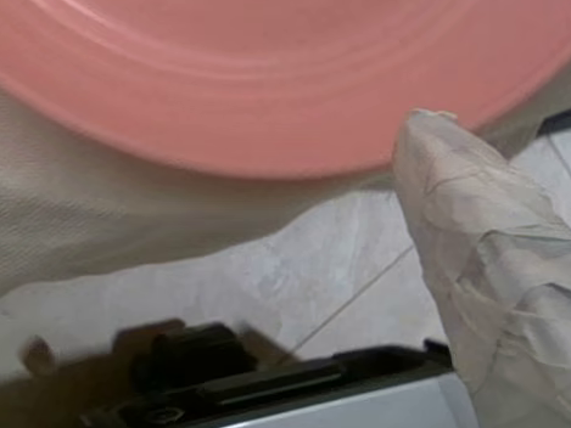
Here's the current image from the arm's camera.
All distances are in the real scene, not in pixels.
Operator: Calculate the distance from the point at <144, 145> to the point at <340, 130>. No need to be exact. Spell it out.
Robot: Five centimetres
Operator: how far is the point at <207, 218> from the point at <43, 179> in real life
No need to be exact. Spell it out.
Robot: Four centimetres
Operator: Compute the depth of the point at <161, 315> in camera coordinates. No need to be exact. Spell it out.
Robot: Seventy-one centimetres
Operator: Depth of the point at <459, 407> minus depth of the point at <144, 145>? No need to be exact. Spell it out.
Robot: Thirty-seven centimetres
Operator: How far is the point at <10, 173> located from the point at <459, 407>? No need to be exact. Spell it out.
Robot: Forty-one centimetres
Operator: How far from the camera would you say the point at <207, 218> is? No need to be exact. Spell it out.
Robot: Eighteen centimetres
